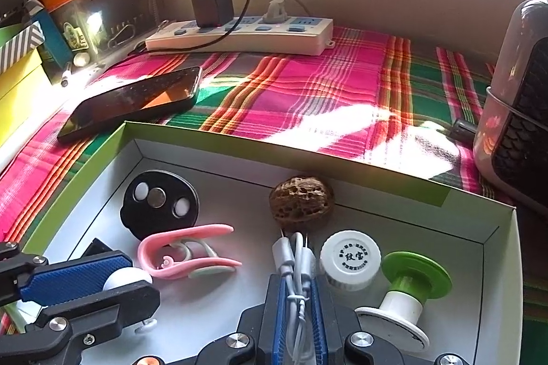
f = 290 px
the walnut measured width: 3.1 cm
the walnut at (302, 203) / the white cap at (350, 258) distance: 3.3 cm
